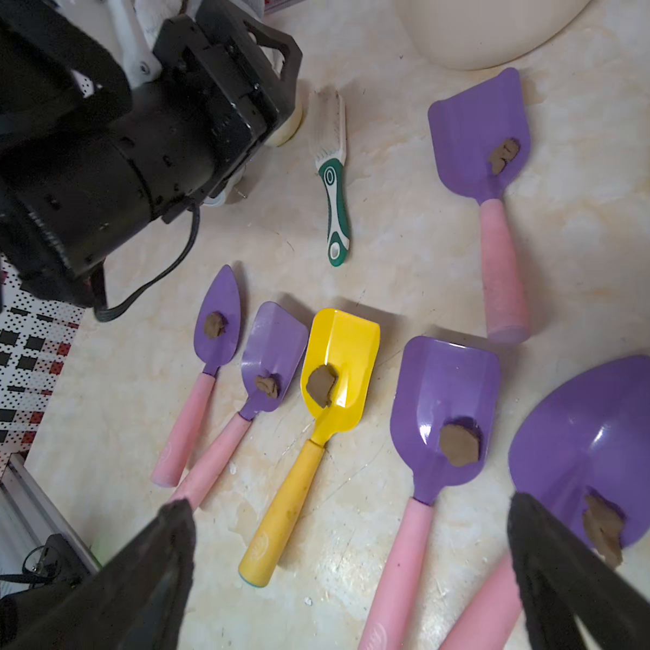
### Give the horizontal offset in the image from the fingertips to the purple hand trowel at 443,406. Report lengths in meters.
Right: 0.066 meters.

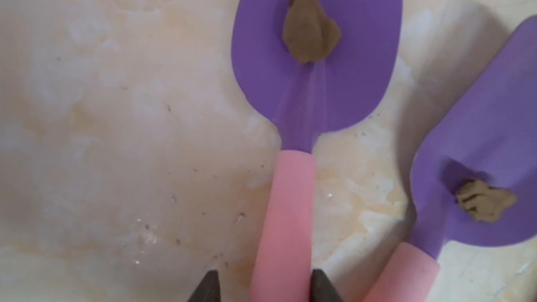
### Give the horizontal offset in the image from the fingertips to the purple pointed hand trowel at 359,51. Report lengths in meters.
Right: 0.043 meters.

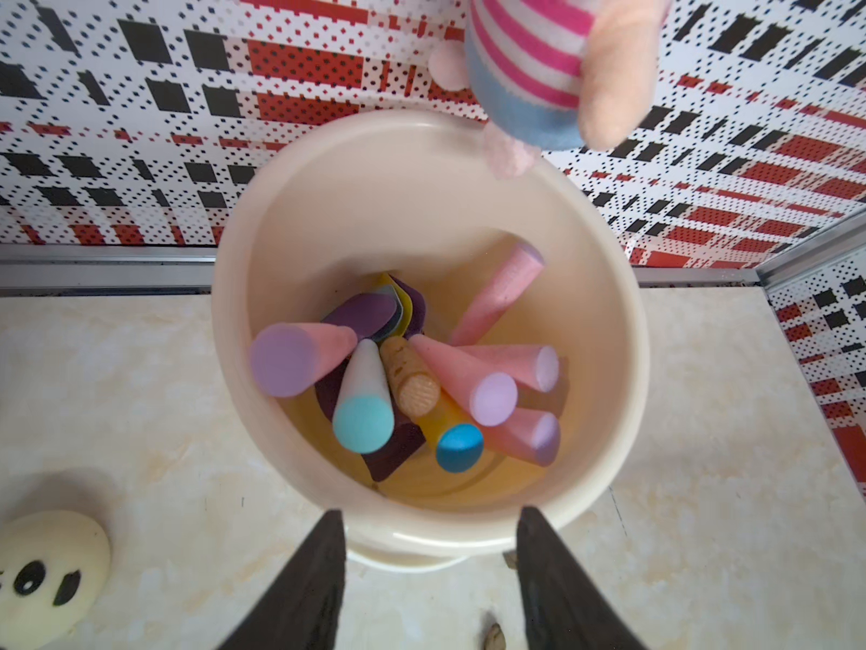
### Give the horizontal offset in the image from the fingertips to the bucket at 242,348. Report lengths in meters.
Left: 0.072 meters.

